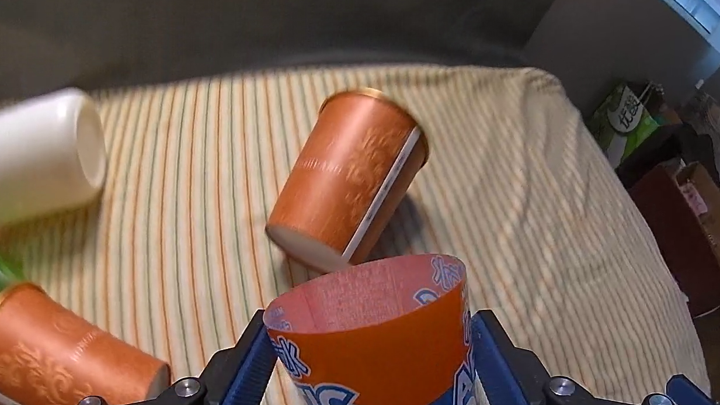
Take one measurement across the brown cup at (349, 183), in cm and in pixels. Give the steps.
Physical span ≈ 5.6 cm
Edge pixels: (300, 152), (393, 210)
Apparent span = √((393 - 300)² + (210 - 152)²) = 110 px
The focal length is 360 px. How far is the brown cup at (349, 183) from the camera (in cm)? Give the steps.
Depth = focal length · physical span / apparent span = 360 · 5.6 / 110 = 18.3 cm
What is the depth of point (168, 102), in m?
0.231
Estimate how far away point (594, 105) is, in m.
0.570
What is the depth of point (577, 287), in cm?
23.5
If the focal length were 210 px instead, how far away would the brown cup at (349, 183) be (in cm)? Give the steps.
Depth = focal length · physical span / apparent span = 210 · 5.6 / 110 = 10.7 cm
